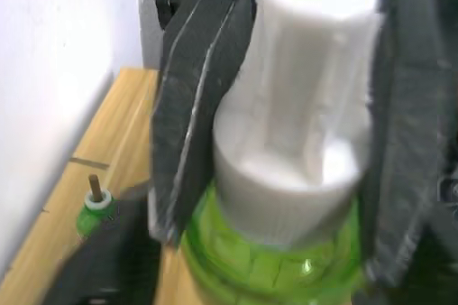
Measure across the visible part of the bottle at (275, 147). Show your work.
Actual size ≈ 2.7 cm
Endpoints: (214, 143), (368, 154)
Apparent size = sqrt((368 - 214)^2 + (154 - 143)^2) = 154 px
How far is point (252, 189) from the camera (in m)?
0.064
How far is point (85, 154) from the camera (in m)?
0.451
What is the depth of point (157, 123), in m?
0.063
